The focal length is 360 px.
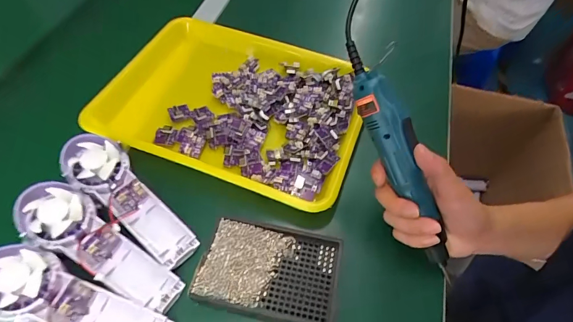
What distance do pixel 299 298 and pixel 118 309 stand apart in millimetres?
166

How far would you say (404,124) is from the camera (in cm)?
33.2

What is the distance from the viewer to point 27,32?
116.5 centimetres

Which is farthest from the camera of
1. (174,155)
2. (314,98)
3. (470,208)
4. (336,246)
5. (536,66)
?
(536,66)

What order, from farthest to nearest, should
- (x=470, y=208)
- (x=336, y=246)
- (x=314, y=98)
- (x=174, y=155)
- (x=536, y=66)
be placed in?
(x=536, y=66) > (x=314, y=98) > (x=174, y=155) > (x=336, y=246) > (x=470, y=208)

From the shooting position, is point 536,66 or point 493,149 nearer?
point 493,149

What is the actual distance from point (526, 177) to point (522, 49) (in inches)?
18.59

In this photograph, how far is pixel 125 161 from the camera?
1.330 feet

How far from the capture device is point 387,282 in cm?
45.2

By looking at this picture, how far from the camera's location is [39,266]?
32.4 cm

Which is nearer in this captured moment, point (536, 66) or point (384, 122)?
point (384, 122)

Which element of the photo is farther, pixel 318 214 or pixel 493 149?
pixel 493 149

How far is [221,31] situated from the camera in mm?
553

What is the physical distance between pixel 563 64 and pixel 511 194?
55.2cm

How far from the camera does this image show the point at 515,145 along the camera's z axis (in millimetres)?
1076

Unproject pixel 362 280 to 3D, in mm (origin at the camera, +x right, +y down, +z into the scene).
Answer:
(97, 152, 453)

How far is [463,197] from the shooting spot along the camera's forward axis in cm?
33.2

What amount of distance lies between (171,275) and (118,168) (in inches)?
5.51

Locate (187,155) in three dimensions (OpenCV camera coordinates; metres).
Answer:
(-0.118, -0.006, 0.425)

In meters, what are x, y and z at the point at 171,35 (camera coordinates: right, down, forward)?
(-0.195, -0.214, 0.605)

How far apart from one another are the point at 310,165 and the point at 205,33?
290mm

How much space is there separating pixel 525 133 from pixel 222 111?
98.0 centimetres

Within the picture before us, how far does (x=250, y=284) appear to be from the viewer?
0.347 m
